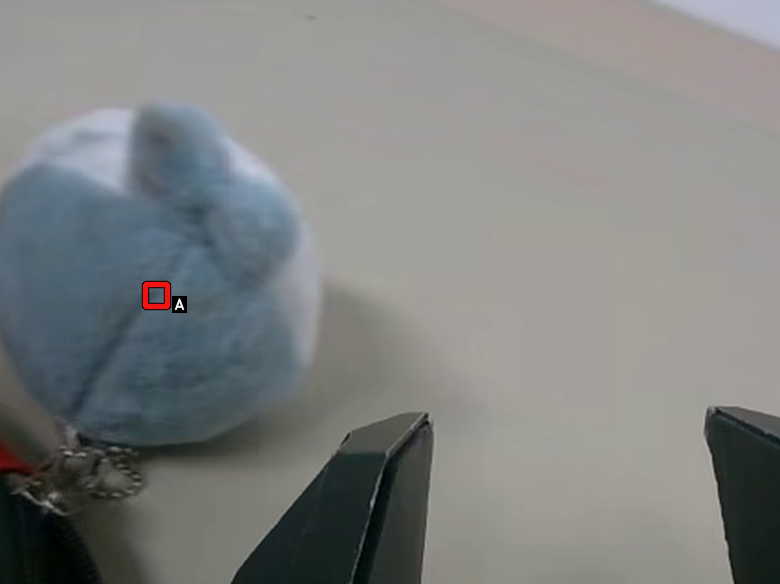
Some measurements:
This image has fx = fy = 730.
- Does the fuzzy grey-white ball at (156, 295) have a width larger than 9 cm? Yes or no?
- no
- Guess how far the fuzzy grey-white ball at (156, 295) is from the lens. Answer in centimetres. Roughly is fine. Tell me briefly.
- Roughly 14 cm.
